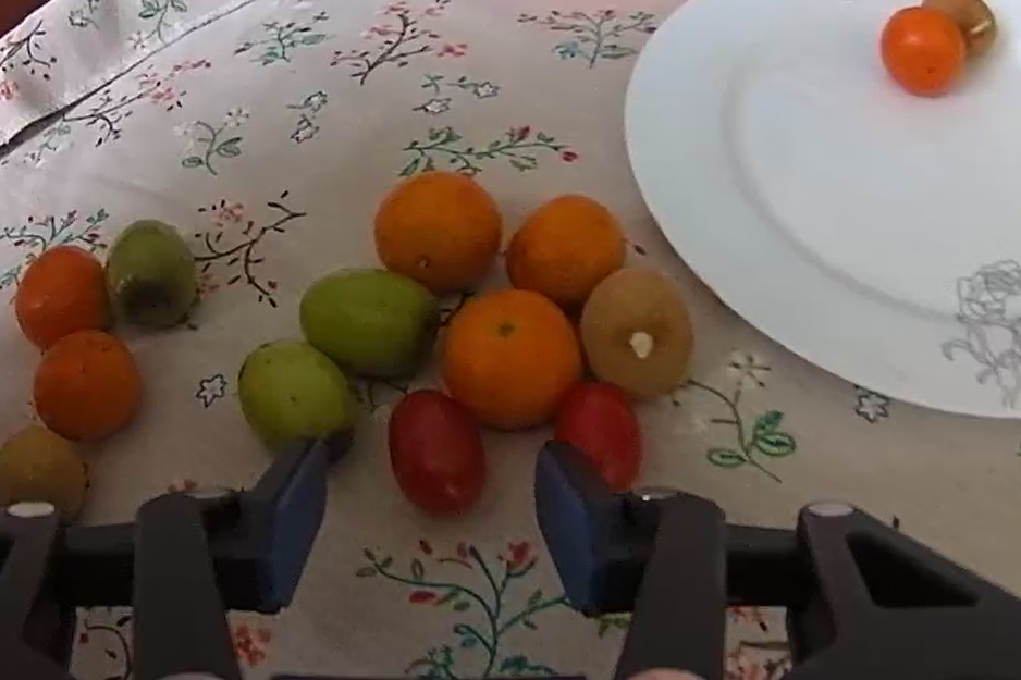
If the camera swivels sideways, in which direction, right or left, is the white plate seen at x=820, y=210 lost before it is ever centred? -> left
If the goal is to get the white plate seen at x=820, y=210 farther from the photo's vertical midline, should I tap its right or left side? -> left
